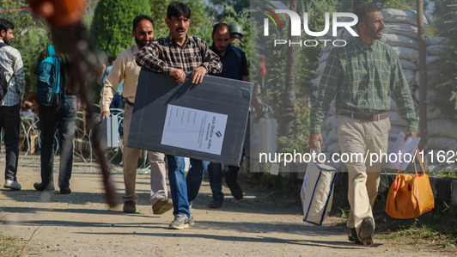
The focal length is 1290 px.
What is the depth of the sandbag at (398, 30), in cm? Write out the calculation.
Endpoints: (385, 26), (417, 32)
Physical size: about 39.5 cm
Size in the image = sqrt((417 - 385)^2 + (32 - 26)^2) = 33 px
Depth = focal length * physical size / size in the image = 1290 * 39.5 / 33 = 1544.1 cm
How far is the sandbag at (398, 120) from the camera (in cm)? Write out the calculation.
Endpoints: (388, 111), (406, 125)
Physical size: about 26.1 cm
Size in the image = sqrt((406 - 388)^2 + (125 - 111)^2) = 23 px
Depth = focal length * physical size / size in the image = 1290 * 26.1 / 23 = 1463.9 cm
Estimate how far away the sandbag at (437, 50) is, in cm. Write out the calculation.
Endpoints: (426, 48), (446, 47)
Physical size: about 21.4 cm
Size in the image = sqrt((446 - 426)^2 + (48 - 47)^2) = 20 px
Depth = focal length * physical size / size in the image = 1290 * 21.4 / 20 = 1380.3 cm
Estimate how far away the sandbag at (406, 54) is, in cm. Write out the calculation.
Endpoints: (392, 48), (418, 54)
Physical size: about 31.2 cm
Size in the image = sqrt((418 - 392)^2 + (54 - 48)^2) = 27 px
Depth = focal length * physical size / size in the image = 1290 * 31.2 / 27 = 1490.7 cm
